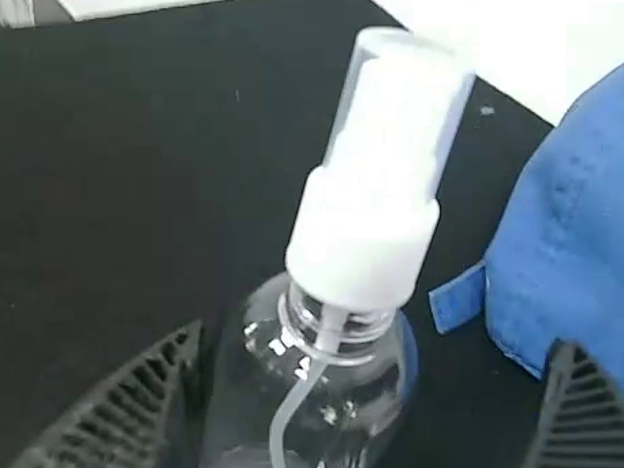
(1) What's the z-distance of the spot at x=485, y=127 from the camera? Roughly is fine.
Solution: 36 centimeters
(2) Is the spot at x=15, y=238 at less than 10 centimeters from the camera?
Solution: No
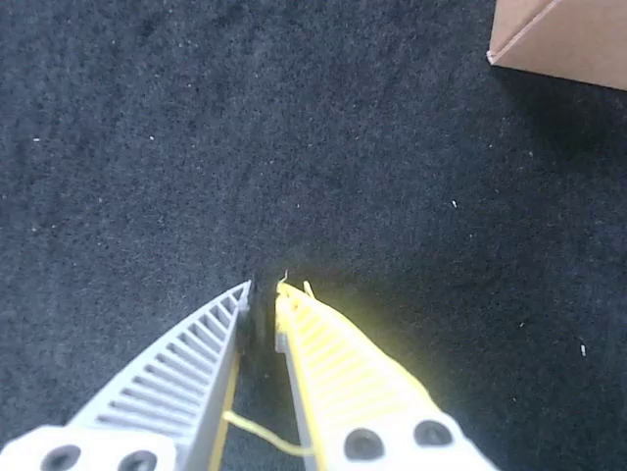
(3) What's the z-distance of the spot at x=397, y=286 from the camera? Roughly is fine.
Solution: 15 centimeters
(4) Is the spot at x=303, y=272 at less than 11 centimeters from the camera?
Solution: No
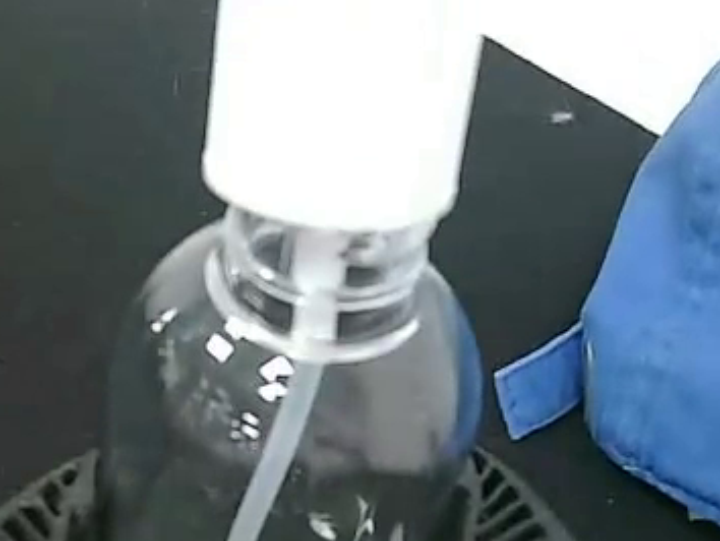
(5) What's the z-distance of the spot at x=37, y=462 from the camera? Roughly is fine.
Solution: 18 centimeters
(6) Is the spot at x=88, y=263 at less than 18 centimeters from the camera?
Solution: No
